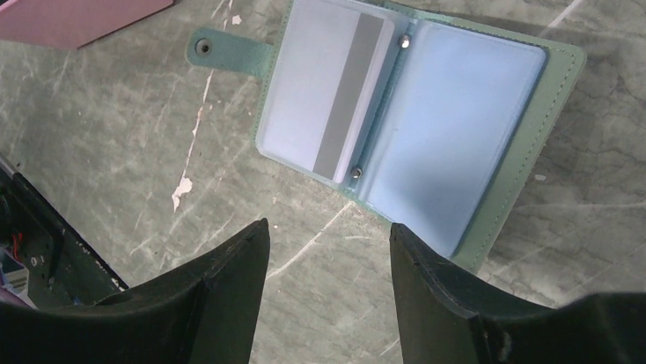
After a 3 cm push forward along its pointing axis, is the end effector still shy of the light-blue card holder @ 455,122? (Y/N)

Y

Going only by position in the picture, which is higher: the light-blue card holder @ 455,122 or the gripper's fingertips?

the light-blue card holder @ 455,122

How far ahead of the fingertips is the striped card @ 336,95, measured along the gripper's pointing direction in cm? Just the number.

8.1

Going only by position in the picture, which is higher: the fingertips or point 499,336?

the fingertips

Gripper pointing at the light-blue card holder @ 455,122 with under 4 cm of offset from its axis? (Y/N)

N

